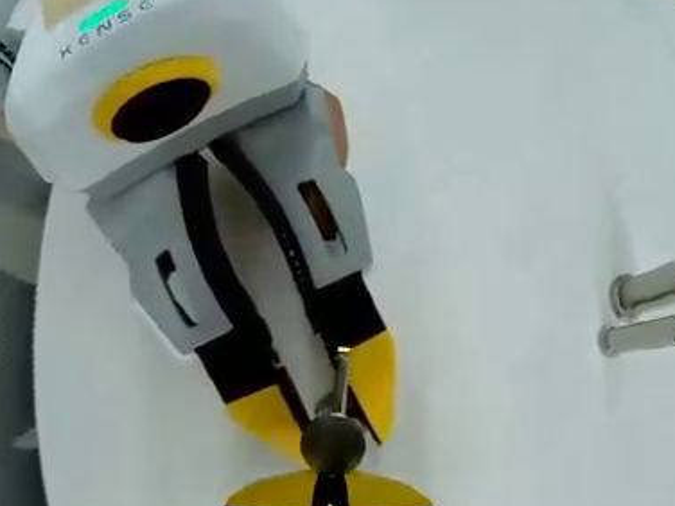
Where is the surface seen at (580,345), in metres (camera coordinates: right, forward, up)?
(0.128, 0.165, -0.043)

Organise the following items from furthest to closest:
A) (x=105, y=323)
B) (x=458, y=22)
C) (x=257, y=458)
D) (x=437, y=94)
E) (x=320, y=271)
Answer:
(x=458, y=22), (x=437, y=94), (x=105, y=323), (x=257, y=458), (x=320, y=271)

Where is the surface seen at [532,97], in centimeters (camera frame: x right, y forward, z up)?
(12.7, 21.1, 10.5)

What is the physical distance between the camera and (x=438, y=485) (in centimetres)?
14.9

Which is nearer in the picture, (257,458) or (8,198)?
(257,458)

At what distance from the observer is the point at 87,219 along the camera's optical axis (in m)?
0.200

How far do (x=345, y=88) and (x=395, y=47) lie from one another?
0.171 feet

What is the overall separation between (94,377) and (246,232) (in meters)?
0.119

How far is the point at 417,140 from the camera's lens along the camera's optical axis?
0.663 feet

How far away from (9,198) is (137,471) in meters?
0.210

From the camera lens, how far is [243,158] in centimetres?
11.1

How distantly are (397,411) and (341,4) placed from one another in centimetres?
27.4

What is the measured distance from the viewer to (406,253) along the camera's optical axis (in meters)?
0.183

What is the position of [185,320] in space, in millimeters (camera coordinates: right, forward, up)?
(-49, 114, -21)

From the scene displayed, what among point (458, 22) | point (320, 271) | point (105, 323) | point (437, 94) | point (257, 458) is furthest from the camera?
point (458, 22)

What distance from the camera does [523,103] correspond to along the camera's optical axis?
0.210 m

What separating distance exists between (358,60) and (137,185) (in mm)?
174

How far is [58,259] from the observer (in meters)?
0.194

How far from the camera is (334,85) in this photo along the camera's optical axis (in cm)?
21.7

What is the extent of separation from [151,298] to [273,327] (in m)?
0.074

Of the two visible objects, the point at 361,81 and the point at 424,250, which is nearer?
the point at 424,250

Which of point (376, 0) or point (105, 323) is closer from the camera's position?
point (105, 323)

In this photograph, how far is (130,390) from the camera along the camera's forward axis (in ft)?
0.551
